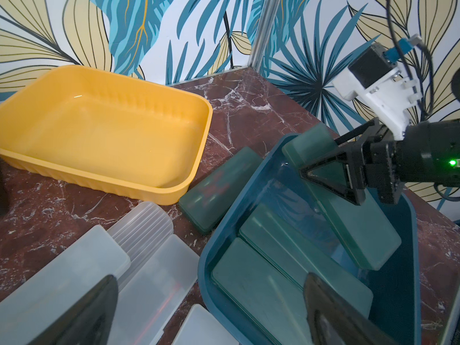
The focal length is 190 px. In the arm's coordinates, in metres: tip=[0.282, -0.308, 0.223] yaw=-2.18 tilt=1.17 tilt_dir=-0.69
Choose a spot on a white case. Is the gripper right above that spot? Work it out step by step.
White case: pixel (152, 286)
Going straight down, the gripper lands at: (182, 318)
Offset right in the picture ≈ -0.043 m
Offset up in the picture ≈ 0.031 m
Picture right, in the arm's axes = (cos(yaw), sin(yaw)) = (cos(-2.18), sin(-2.18)) = (-0.572, -0.820)
Picture up, in the arm's axes = (-sin(yaw), cos(yaw)) = (0.820, -0.572)
Move = offset right × picture right + offset up × picture up = -0.043 × (-0.572, -0.820) + 0.031 × (0.820, -0.572) = (0.050, 0.018) m
Goal = tip + move = (0.282, -0.308) + (0.050, 0.018) = (0.332, -0.290) m
Distance to move = √(0.050² + 0.018²) = 0.053 m
Lined up (within 0.02 m)? 0.053 ≥ 0.02, so no
